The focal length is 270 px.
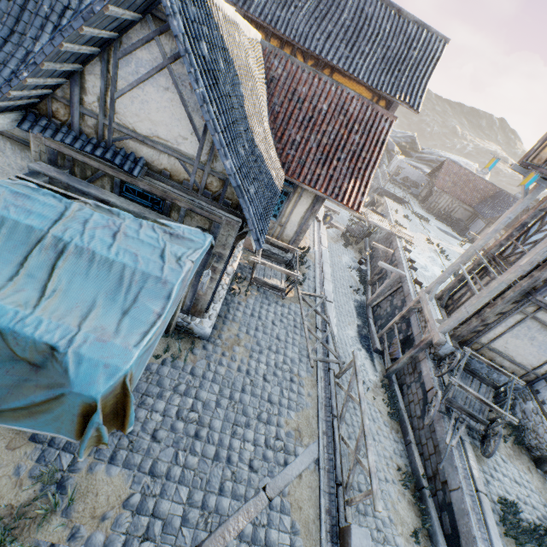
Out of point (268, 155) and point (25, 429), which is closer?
point (25, 429)

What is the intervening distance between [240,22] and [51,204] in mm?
6159

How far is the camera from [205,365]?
22.0 feet

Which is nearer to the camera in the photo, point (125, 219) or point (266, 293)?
point (125, 219)

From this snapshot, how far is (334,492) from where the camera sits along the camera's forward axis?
572 centimetres

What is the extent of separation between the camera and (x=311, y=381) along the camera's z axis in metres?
7.68

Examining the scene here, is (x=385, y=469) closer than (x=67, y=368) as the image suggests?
No

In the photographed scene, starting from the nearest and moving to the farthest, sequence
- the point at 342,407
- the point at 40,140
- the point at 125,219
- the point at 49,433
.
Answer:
the point at 49,433 → the point at 125,219 → the point at 40,140 → the point at 342,407

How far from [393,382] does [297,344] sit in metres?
6.39

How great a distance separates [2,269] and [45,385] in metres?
1.55

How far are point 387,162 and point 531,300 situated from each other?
144 ft

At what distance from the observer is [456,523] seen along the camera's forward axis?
679cm

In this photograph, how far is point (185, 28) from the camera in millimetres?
3543

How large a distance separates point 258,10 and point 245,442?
1523 cm

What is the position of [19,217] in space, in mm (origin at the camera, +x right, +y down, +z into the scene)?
(-3434, -756, 3693)

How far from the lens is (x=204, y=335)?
23.3 feet

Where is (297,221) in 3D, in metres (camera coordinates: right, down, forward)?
(0.93, -2.04, 10.78)

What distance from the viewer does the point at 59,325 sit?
288cm

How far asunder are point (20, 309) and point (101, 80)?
12.8 feet

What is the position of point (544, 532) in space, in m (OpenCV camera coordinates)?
(7.09, 6.78, 7.15)

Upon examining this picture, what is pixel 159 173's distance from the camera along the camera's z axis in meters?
5.32

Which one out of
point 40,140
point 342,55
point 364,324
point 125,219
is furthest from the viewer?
point 364,324

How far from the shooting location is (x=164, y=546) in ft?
13.8
